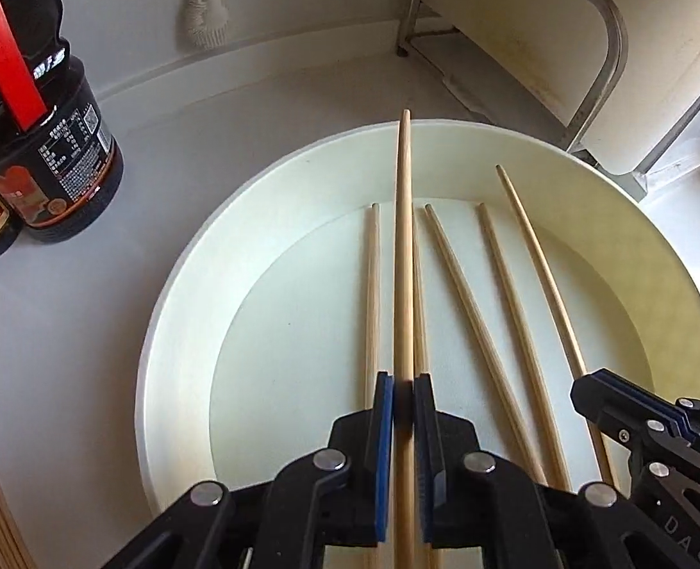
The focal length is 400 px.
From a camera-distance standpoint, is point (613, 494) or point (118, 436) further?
point (118, 436)

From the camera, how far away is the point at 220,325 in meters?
0.191

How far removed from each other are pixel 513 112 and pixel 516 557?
0.323m

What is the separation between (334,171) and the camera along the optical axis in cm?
20.0

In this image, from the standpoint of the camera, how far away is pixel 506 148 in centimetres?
20.4

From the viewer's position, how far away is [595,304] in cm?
21.6

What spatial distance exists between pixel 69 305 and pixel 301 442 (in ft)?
0.633

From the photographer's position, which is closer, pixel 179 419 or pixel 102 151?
pixel 179 419

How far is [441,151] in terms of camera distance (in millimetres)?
210

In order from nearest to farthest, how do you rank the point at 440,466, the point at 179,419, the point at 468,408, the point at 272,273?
the point at 440,466 → the point at 179,419 → the point at 468,408 → the point at 272,273

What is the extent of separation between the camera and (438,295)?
213 millimetres

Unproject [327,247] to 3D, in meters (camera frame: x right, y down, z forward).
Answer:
(-0.013, -0.021, 0.223)

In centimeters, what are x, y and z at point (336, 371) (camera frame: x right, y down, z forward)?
(-0.7, 4.3, 19.3)

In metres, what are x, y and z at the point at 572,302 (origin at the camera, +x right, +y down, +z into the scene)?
(0.137, 0.011, 0.216)

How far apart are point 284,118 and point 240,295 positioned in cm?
17.7

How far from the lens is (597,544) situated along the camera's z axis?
1.89 inches

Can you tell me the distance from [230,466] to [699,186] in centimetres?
53.5

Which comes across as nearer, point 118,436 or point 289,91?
point 118,436

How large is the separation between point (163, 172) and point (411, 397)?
10.35 inches

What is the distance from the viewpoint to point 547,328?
20.8cm

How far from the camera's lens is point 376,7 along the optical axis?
0.310 metres

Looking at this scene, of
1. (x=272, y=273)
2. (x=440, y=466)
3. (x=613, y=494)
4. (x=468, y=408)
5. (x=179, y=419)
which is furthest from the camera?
(x=272, y=273)

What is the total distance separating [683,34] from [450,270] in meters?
0.202
